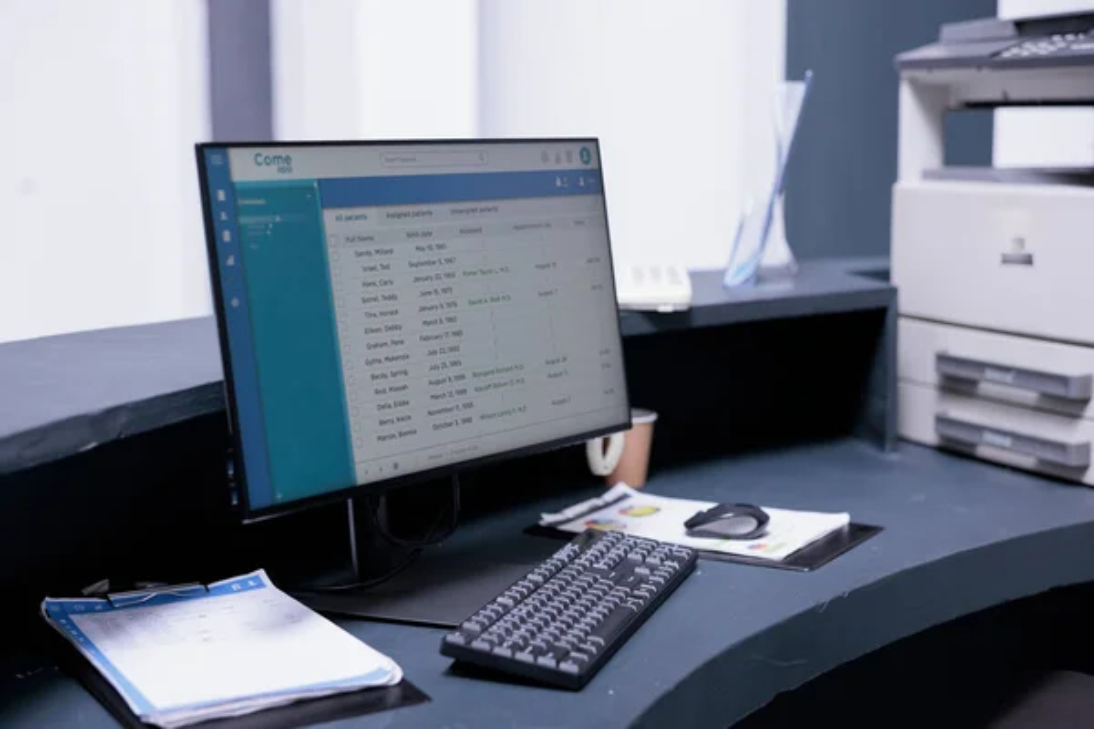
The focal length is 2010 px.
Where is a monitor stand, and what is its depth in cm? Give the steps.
Location: (422, 580)
Opposite edges: (290, 591), (557, 549)
Apparent size = sqrt((557 - 290)**2 + (591 - 549)**2) = 270 px
Physical size ~ 28.2 cm
Distance from the camera = focal length * physical size / apparent size = 2010 * 28.2 / 270 = 209.9 cm
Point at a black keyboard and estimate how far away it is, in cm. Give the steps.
Location: (573, 609)
Opposite edges: (460, 660), (691, 549)
Apparent size = sqrt((691 - 460)**2 + (660 - 549)**2) = 256 px
Physical size ~ 24.9 cm
Distance from the camera = focal length * physical size / apparent size = 2010 * 24.9 / 256 = 195.5 cm
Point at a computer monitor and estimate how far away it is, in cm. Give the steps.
Location: (409, 310)
Opposite edges: (223, 332), (613, 281)
Apparent size = sqrt((613 - 223)**2 + (332 - 281)**2) = 393 px
Physical size ~ 39.8 cm
Distance from the camera = focal length * physical size / apparent size = 2010 * 39.8 / 393 = 203.6 cm
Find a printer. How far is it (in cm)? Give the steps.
Location: (994, 254)
Opposite edges: (990, 20), (1001, 462)
Apparent size = sqrt((1001 - 990)**2 + (462 - 20)**2) = 442 px
Physical size ~ 56.6 cm
Distance from the camera = focal length * physical size / apparent size = 2010 * 56.6 / 442 = 257.4 cm
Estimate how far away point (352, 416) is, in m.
1.98
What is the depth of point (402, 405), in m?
2.02
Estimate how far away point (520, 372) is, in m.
2.13
